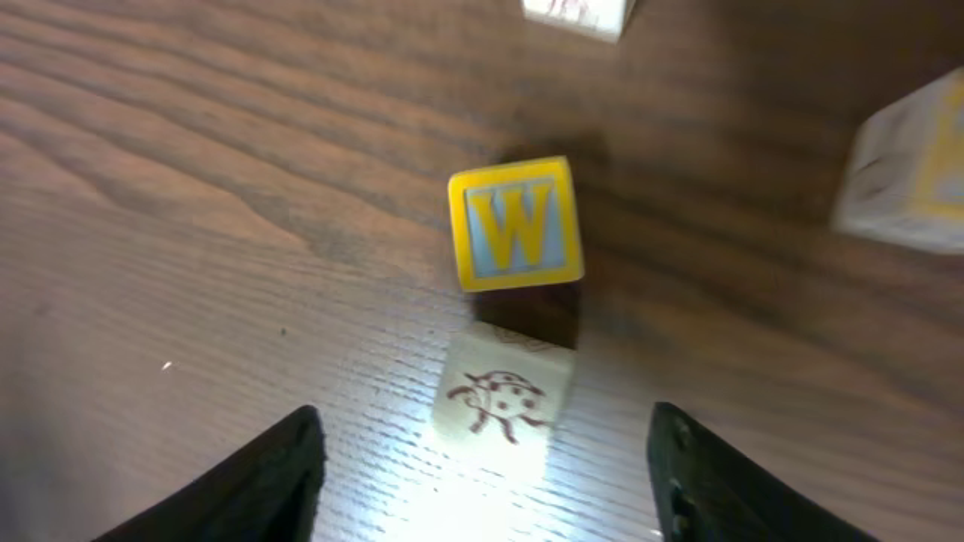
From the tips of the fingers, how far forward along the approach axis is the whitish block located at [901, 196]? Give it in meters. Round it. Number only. 0.03
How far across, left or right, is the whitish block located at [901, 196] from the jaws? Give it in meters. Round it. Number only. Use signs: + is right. +0.09
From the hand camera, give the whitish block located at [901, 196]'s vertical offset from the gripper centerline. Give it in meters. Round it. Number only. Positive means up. +0.04
